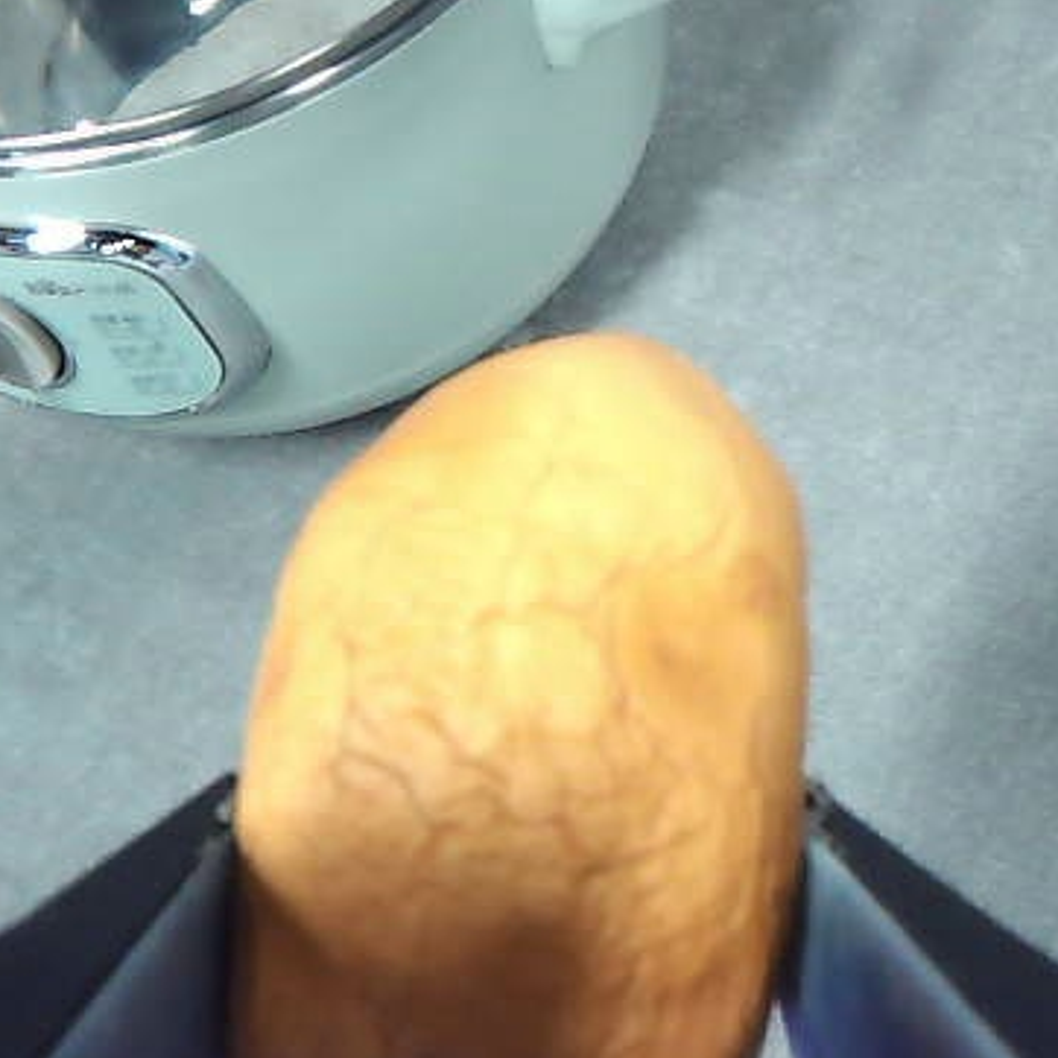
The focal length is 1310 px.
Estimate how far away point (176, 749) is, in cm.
36.0
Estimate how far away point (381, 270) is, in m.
0.324
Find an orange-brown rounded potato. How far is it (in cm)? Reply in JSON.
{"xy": [521, 775], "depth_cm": 9.4}
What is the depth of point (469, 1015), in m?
0.094
